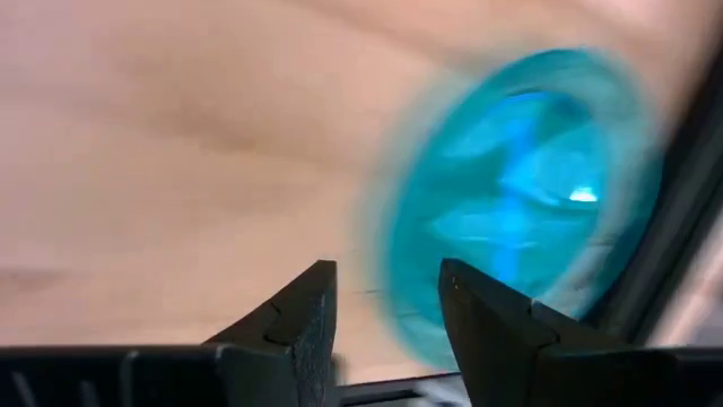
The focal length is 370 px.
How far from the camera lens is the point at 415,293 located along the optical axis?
0.560ft

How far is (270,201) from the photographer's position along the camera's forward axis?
0.414 ft

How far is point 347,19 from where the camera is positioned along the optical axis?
114 mm

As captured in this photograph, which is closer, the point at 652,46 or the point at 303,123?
the point at 303,123

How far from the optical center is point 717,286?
12.48 inches

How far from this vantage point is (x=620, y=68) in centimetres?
17.1

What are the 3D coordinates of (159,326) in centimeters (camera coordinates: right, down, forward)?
(-6.9, 4.2, 12.6)

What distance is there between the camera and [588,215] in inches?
7.99

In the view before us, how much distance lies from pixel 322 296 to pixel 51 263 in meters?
0.09

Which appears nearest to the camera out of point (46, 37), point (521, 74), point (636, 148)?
point (46, 37)

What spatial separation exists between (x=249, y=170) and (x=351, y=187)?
0.04 m

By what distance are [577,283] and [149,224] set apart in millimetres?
233

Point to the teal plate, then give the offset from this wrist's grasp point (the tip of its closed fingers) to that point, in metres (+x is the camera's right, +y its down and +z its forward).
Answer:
(520, 192), offset (0.067, -0.025, 0.065)

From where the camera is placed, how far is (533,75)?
0.499 ft

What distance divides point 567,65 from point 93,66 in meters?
0.17

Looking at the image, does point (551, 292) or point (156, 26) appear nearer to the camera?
point (156, 26)

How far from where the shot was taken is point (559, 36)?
5.91 inches

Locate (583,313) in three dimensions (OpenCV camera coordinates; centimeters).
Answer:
(14.8, 7.0, 23.9)
